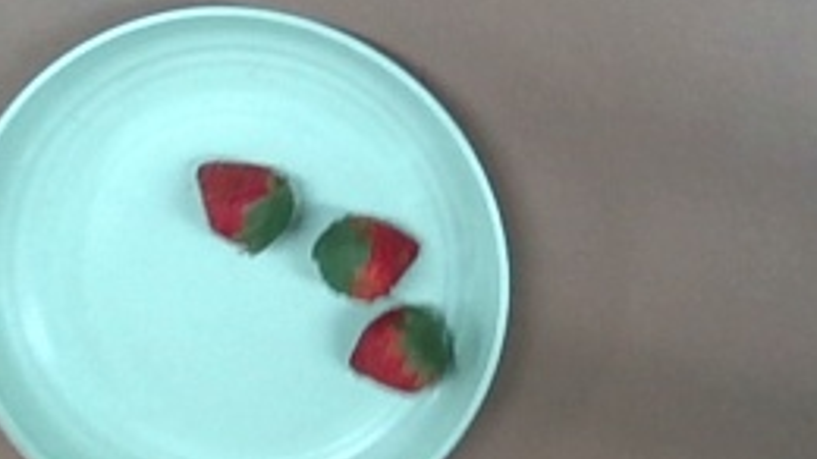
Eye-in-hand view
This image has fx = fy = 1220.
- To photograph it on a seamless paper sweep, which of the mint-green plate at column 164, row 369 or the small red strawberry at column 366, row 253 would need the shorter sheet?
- the small red strawberry
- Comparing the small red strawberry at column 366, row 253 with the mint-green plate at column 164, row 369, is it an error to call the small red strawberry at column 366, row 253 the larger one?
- yes
